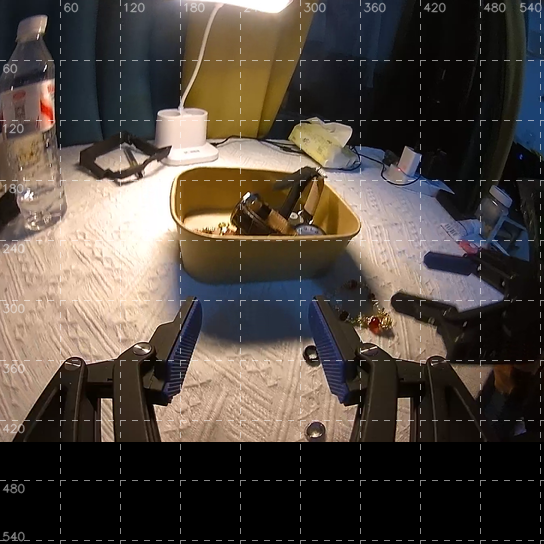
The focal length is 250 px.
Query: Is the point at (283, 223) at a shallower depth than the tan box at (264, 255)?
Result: nope
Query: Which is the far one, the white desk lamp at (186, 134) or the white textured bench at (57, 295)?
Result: the white desk lamp
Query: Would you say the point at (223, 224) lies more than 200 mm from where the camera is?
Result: yep
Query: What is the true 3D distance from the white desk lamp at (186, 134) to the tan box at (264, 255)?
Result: roughly 296 mm
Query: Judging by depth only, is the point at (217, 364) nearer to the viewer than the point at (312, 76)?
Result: yep
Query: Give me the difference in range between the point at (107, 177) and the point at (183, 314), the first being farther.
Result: roughly 194 mm
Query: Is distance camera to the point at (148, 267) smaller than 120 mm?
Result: nope
